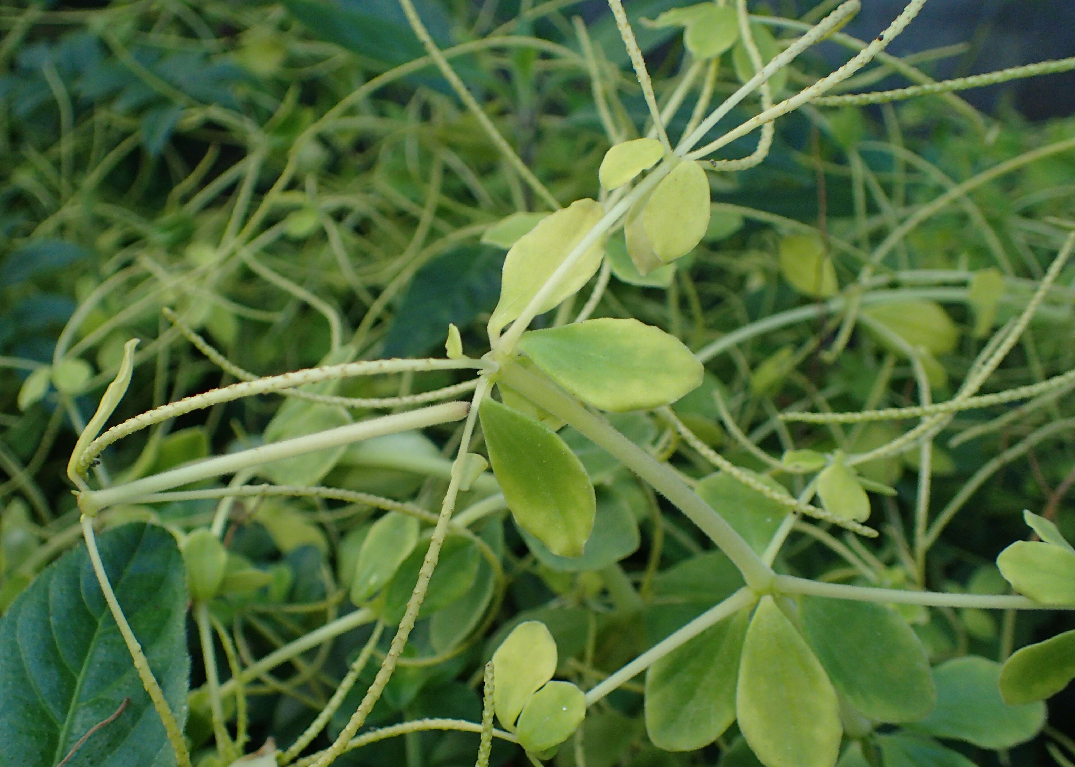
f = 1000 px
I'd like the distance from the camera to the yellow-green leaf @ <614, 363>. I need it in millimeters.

166 mm.

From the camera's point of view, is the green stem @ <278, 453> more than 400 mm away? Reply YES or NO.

NO.

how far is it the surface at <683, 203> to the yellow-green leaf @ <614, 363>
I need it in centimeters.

3.3 cm.

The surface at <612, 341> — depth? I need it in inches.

6.7 in.

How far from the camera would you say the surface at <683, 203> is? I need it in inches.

6.9 in.

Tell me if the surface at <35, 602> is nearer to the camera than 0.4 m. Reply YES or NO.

YES.

